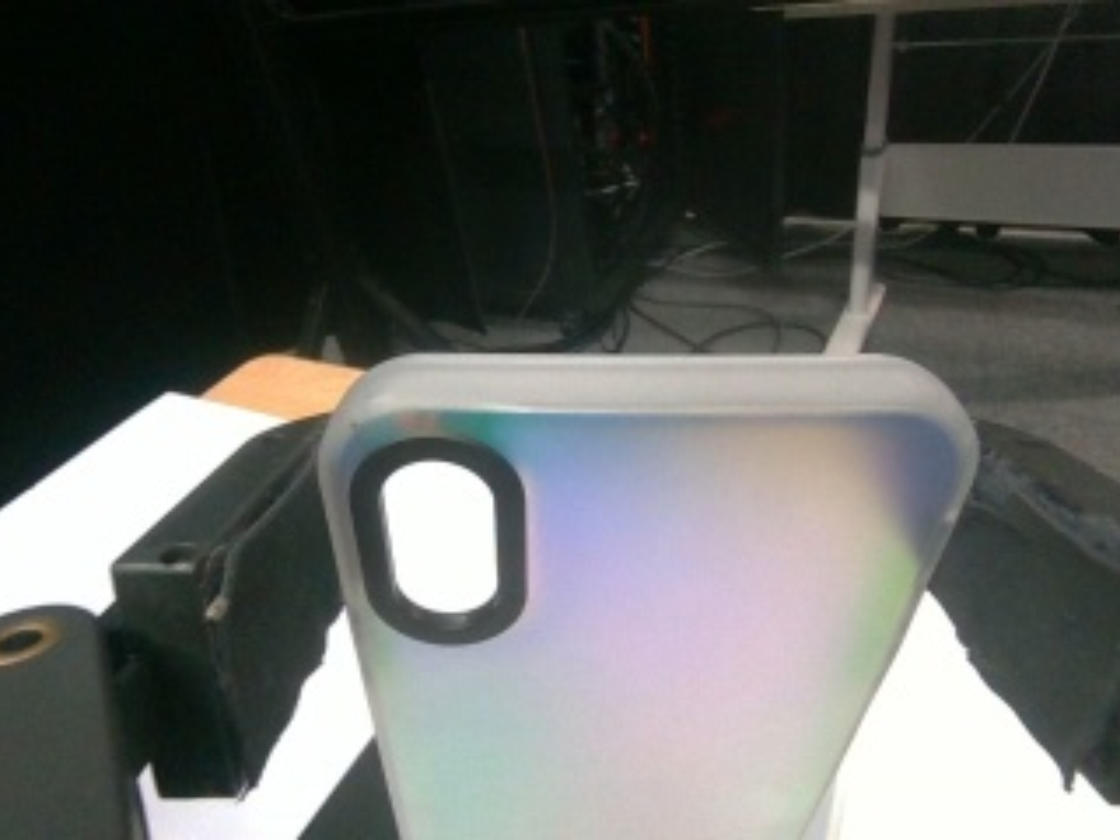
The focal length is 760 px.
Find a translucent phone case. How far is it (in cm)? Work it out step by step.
Location: (642, 593)
Opposite edges: (344, 596), (918, 596)
Size in pixels = 918 - 344 = 574 px
True size ≈ 6.0 cm
Distance = focal length * true size / size in pixels = 760 * 6.0 / 574 = 7.9 cm
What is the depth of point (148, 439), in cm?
57.1
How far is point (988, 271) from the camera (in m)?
1.802
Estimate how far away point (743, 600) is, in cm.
7.9
